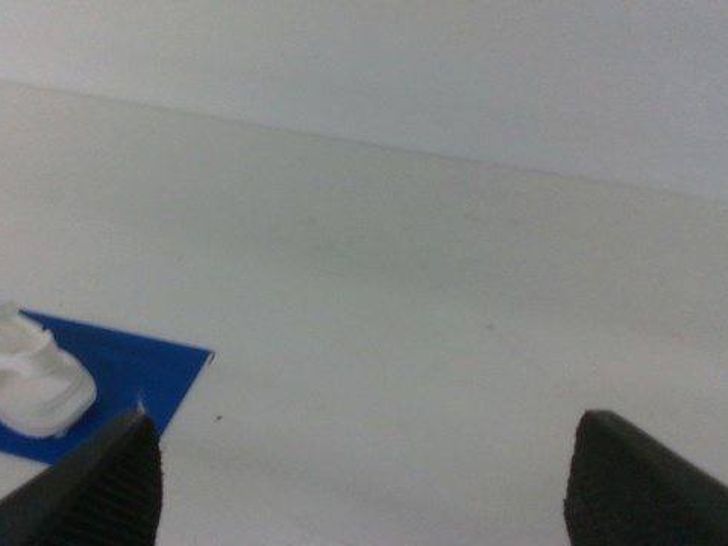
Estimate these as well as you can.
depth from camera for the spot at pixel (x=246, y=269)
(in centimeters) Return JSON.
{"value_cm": 48.5}
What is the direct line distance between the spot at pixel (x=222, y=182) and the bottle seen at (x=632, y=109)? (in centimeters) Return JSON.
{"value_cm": null}
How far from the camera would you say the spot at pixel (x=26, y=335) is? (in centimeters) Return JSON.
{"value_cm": 35.5}
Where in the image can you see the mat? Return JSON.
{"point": [137, 372]}
